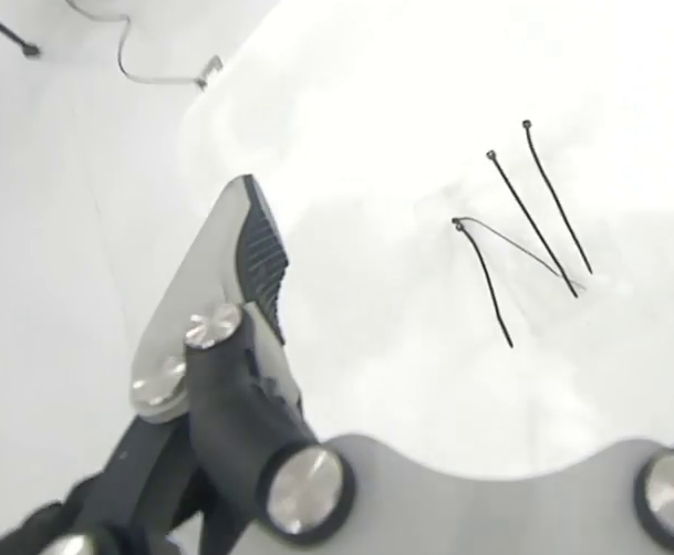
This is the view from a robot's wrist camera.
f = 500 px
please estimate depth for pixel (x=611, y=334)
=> around 10.0 inches
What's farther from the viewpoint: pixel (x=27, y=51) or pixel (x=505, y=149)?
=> pixel (x=27, y=51)
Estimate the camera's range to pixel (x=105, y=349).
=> around 75.4 inches
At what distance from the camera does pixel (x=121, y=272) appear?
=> around 75.0 inches
